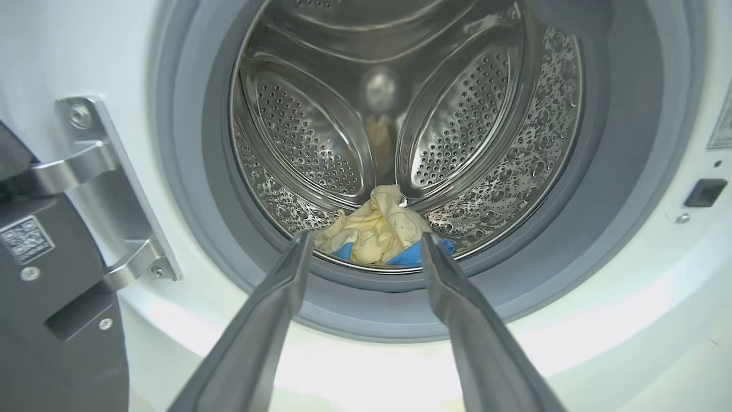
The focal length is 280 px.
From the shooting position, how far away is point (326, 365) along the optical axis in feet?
0.930

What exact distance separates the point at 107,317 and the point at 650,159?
13.35 inches

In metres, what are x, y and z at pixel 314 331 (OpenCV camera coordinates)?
(-0.047, 0.119, 0.253)

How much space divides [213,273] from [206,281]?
0.035 ft

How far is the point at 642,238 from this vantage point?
0.192 m

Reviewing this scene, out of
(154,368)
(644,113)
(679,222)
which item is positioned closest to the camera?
(644,113)

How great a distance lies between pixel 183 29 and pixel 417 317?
0.266 meters

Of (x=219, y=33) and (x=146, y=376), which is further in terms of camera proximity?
(x=146, y=376)

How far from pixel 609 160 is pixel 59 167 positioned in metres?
0.312

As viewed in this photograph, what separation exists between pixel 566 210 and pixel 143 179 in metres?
0.290

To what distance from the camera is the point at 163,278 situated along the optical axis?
206 mm

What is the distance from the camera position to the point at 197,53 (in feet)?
0.407

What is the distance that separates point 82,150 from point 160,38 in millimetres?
80

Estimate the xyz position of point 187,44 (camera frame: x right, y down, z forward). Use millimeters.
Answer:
(-79, -68, 121)

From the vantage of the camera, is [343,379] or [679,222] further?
[343,379]

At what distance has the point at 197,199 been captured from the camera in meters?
0.168

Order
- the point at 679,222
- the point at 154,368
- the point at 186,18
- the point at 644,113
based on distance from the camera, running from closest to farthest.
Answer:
the point at 186,18 < the point at 644,113 < the point at 679,222 < the point at 154,368

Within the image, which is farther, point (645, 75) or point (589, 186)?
point (589, 186)

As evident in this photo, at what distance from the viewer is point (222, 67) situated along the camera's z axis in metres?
0.137

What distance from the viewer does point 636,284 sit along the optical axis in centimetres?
21.7

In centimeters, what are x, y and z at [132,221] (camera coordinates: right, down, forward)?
(-14.7, 1.3, 17.2)

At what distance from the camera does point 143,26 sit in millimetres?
118

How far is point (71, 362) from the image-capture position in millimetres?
149
